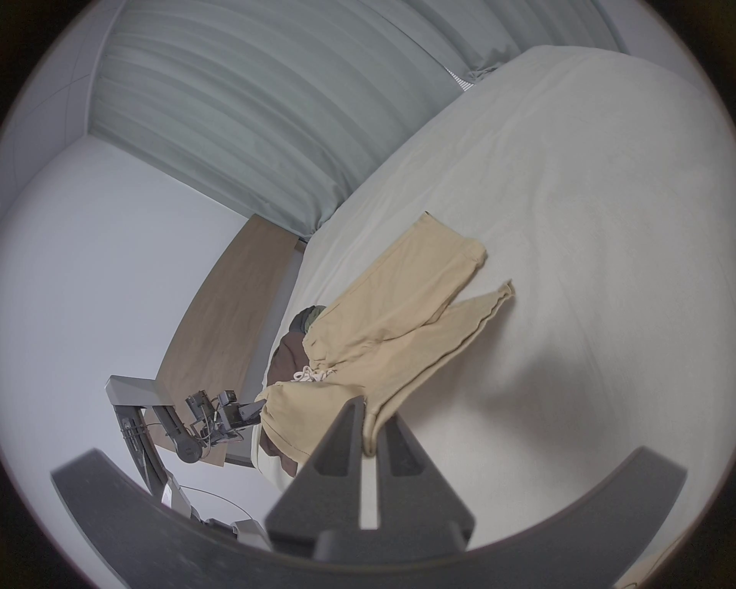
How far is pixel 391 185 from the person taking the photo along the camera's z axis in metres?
0.72

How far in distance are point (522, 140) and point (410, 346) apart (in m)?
0.49

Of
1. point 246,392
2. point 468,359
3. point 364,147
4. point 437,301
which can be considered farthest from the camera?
point 364,147

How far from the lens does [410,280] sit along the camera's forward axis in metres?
0.36

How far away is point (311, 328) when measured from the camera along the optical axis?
1.801ft

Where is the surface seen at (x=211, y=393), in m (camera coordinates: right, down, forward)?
(-0.700, 0.441, 0.698)

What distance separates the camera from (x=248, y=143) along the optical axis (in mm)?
916

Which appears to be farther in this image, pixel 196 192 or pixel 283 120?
pixel 196 192

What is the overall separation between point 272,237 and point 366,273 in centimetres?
110.5

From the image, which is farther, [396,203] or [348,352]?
[396,203]

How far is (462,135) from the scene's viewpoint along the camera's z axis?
1.580 feet

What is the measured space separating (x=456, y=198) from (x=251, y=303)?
3.578 feet

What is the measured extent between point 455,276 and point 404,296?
0.10 meters

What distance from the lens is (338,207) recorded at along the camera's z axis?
4.180 feet

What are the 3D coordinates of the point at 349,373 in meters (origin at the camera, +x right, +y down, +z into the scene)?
(-0.032, 0.140, 0.342)

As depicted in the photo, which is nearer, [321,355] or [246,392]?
[321,355]

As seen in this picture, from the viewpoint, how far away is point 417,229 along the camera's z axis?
16.93 inches

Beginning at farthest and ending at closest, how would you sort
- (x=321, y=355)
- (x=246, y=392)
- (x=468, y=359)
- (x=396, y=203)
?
(x=246, y=392) > (x=396, y=203) > (x=321, y=355) > (x=468, y=359)

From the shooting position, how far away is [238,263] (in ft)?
3.52

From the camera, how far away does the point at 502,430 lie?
162 millimetres

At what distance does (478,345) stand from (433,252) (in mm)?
190

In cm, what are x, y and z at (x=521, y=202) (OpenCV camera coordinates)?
(24.7, -14.8, 25.0)

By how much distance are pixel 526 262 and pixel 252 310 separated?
3.831 feet
